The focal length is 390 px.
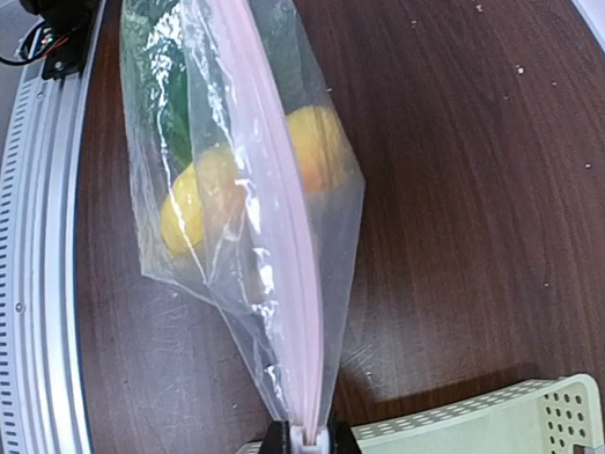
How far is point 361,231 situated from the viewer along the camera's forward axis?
1.151 feet

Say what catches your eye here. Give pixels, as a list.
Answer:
- pink zipper (268,185)

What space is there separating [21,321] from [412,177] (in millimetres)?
435

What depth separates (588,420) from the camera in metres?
0.217

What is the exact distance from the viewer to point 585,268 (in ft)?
1.072

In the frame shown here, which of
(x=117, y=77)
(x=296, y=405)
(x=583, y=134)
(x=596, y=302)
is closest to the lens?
(x=296, y=405)

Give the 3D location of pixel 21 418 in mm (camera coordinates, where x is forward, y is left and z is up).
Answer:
(310, 302, -203)

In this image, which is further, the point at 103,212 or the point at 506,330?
the point at 103,212

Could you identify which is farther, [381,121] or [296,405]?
[381,121]

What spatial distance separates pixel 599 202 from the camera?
0.345 metres

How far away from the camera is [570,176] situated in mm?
355

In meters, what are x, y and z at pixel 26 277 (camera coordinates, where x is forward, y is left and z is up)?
(0.354, 0.303, -0.054)

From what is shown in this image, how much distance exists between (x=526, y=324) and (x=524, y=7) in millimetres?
426

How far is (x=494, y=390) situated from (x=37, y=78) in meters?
0.660

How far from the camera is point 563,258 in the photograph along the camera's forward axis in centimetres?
33.1

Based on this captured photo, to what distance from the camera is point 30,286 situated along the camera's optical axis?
35.1 centimetres

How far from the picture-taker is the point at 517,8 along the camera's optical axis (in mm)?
428

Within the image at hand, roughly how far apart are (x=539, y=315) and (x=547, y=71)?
299 mm
